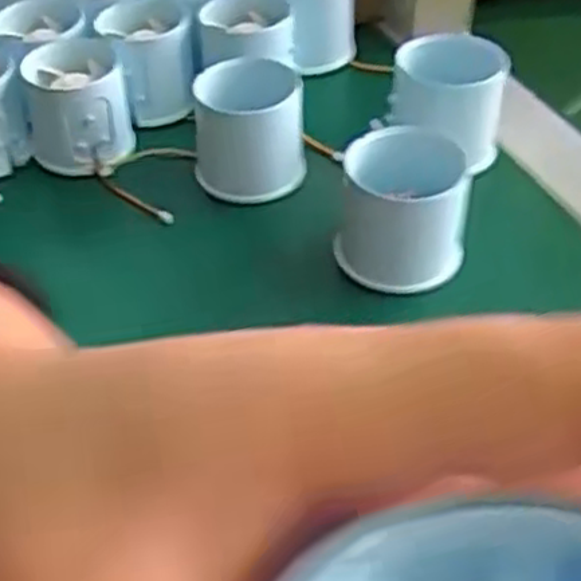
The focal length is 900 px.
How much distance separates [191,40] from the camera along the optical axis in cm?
48.4

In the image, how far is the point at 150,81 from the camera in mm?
490

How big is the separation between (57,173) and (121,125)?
0.044 m

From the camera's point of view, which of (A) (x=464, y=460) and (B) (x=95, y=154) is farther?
(B) (x=95, y=154)

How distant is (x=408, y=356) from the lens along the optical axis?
109 millimetres

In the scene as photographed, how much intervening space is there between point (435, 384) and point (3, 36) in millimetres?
453

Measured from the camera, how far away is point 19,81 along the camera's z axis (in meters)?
0.449

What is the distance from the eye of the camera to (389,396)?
109mm

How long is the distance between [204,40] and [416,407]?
0.411 m

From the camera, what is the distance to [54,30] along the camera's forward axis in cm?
50.4

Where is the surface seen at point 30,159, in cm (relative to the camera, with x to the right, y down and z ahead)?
(-14.3, -7.2, 48.6)

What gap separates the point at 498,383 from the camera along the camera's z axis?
106 mm

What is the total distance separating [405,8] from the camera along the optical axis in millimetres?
572

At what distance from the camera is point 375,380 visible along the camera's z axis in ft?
0.359

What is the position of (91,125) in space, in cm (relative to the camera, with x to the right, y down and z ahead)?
(-10.3, -8.5, 46.0)

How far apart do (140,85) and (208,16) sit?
0.055 metres

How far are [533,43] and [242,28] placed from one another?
0.230 m

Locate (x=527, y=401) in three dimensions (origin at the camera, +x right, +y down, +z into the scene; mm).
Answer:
(26, 13, 105)

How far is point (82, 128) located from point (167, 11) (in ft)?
0.321
